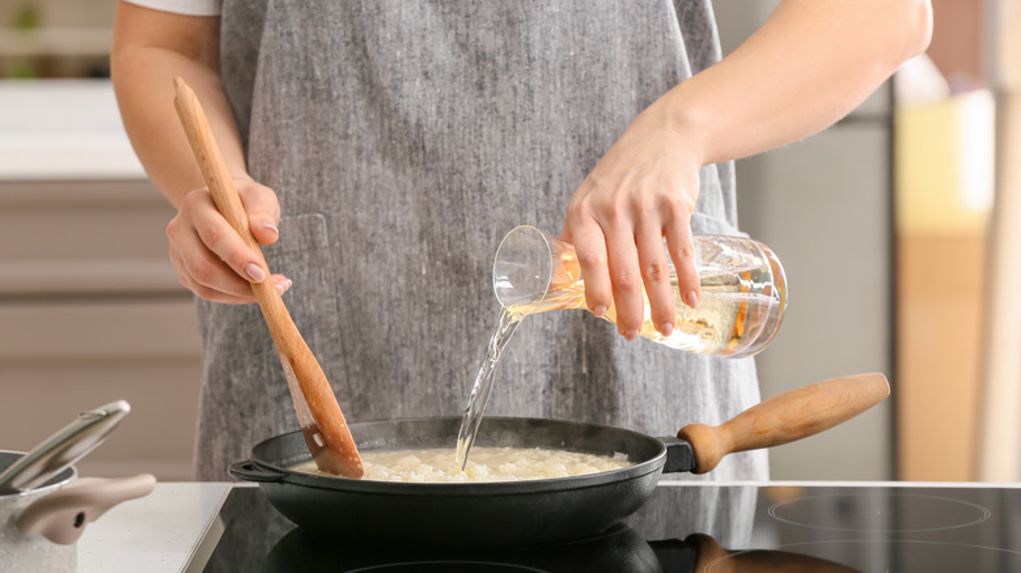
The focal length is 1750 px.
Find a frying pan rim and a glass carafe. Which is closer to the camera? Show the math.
Frying pan rim: pixel (466, 487), depth ≈ 107.4 cm
Glass carafe: pixel (697, 330), depth ≈ 129.5 cm
Compare the depths: 107.4 < 129.5
Closer: frying pan rim
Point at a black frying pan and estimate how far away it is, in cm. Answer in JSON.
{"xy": [545, 495], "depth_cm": 109.3}
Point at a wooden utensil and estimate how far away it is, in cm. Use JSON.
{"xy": [272, 309], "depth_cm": 125.8}
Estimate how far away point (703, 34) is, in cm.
164.2
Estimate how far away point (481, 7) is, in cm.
153.1
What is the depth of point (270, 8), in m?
1.557
